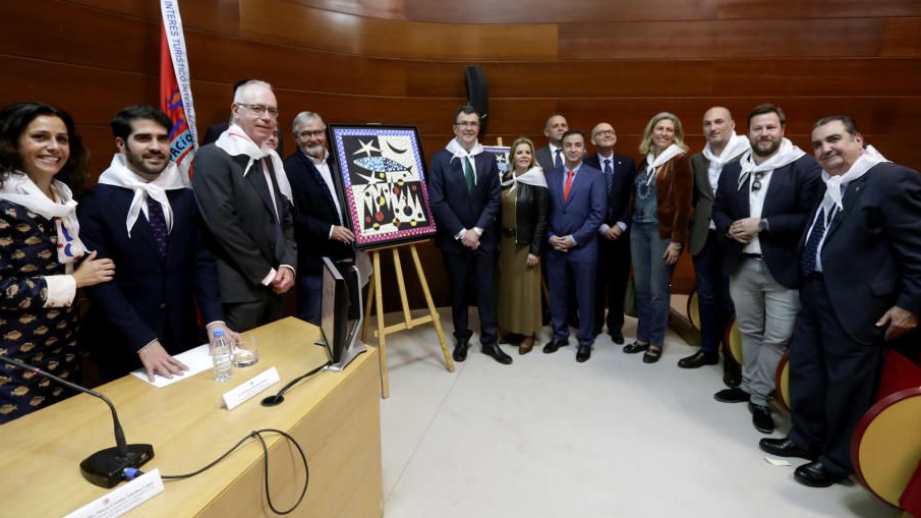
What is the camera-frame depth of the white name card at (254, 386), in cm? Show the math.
Edge pixels: (223, 404), (278, 372)
Real span across the view ≈ 17.7 cm
Span in the image = √((278 - 223)² + (404 - 372)²) = 64 px
Focal length ≈ 450 px
Depth = focal length × real span / span in the image = 450 × 17.7 / 64 = 124.5 cm
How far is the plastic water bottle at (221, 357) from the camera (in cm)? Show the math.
Edge pixels: (217, 326), (224, 381)
Real span across the view ≈ 16.7 cm
Span in the image = √((224 - 217)² + (381 - 326)²) = 55 px
Depth = focal length × real span / span in the image = 450 × 16.7 / 55 = 136.6 cm
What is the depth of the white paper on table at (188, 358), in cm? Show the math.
Edge pixels: (131, 374), (209, 345)
Real span across the view ≈ 26.4 cm
Span in the image = √((209 - 131)² + (374 - 345)²) = 83 px
Depth = focal length × real span / span in the image = 450 × 26.4 / 83 = 143.1 cm
